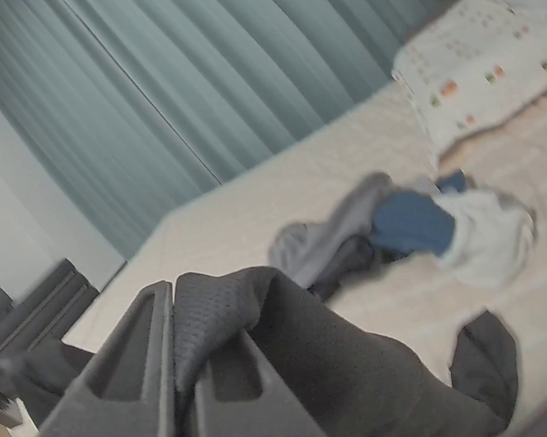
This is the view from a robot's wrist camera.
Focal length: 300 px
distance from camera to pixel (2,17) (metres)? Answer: 1.44 meters
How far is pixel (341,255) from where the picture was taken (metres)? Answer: 0.58 meters
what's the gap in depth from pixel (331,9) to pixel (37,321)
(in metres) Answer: 0.87 meters
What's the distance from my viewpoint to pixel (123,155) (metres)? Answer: 2.10 meters
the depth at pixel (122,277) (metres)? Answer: 1.49 meters
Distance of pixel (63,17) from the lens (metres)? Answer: 1.42 meters
